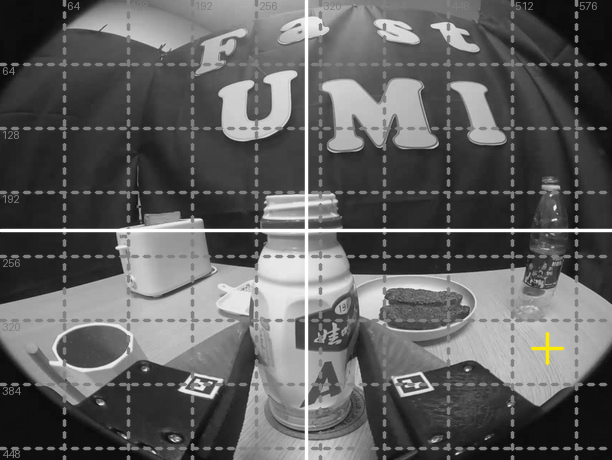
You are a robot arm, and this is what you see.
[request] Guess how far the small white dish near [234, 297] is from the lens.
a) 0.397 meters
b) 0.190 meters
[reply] a)
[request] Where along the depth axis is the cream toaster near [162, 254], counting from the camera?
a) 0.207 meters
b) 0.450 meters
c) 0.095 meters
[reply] b)
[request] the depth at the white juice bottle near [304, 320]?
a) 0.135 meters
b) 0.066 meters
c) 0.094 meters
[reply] c)
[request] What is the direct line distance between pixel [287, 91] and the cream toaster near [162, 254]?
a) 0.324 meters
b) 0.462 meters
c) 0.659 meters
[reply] c)
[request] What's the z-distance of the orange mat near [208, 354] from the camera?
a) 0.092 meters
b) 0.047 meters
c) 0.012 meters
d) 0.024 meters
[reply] a)
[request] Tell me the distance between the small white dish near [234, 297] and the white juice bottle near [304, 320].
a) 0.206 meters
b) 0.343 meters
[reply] b)
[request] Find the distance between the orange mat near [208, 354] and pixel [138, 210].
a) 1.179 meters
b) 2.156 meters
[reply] a)
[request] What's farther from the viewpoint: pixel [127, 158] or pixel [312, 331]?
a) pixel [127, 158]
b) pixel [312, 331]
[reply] a)
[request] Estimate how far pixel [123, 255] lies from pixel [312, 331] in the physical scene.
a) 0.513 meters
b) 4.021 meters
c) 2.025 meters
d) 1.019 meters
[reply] a)
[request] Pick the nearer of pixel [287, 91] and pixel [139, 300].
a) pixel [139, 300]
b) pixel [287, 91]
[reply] a)
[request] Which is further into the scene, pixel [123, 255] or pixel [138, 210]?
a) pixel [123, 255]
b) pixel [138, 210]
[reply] b)
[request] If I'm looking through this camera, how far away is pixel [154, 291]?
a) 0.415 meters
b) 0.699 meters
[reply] a)
